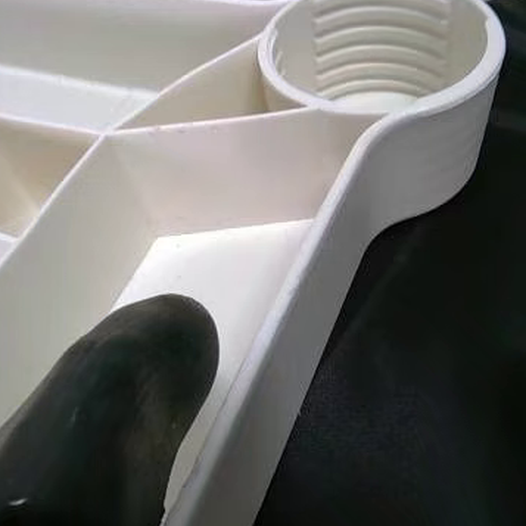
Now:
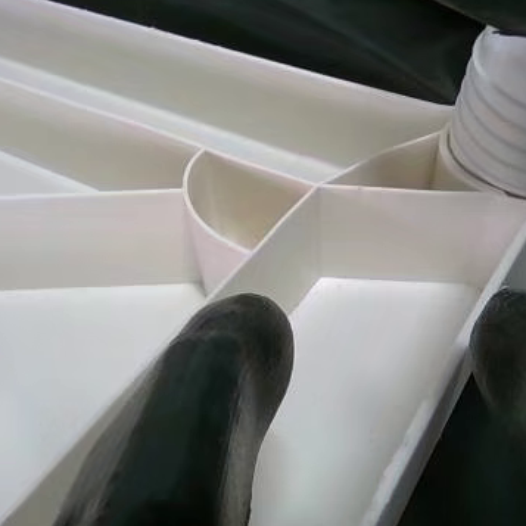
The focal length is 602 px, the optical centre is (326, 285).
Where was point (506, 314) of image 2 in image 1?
on the gripper
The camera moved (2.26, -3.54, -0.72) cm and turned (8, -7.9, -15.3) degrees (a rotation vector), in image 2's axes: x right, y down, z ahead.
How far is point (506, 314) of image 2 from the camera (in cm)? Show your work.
Same point in image 1: it moves with the camera, so can't triangulate
Depth by eye ≈ 9.2 cm
